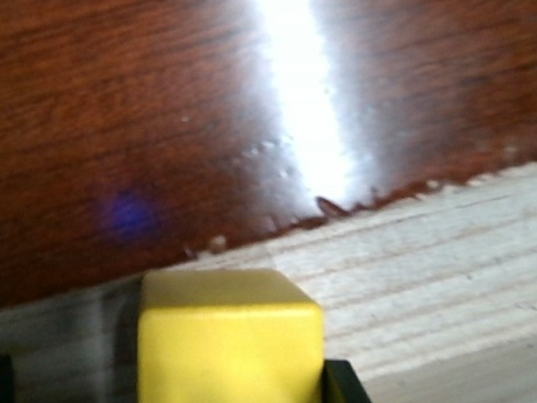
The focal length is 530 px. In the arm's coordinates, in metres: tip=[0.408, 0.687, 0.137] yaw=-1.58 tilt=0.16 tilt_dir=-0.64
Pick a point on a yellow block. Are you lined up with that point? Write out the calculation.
Yellow block: at (229, 341)
Where the gripper would land: (172, 372)
Offset right in the picture ≈ 0.014 m
Offset up in the picture ≈ 0.017 m
Picture right, in the arm's axes = (cos(yaw), sin(yaw)) = (cos(-1.58), sin(-1.58)) = (-0.009, -1.000)
Picture up, in the arm's axes = (-sin(yaw), cos(yaw)) = (1.000, -0.009)
Move = offset right × picture right + offset up × picture up = 0.014 × (-0.009, -1.000) + 0.017 × (1.000, -0.009) = (0.017, -0.014) m
New position = tip + move = (0.408, 0.687) + (0.017, -0.014) = (0.425, 0.673) m
Length of the move = √(0.017² + (-0.014)²) = 0.022 m
Lined up (within 0.02 m)? 0.022 ≥ 0.02, so no
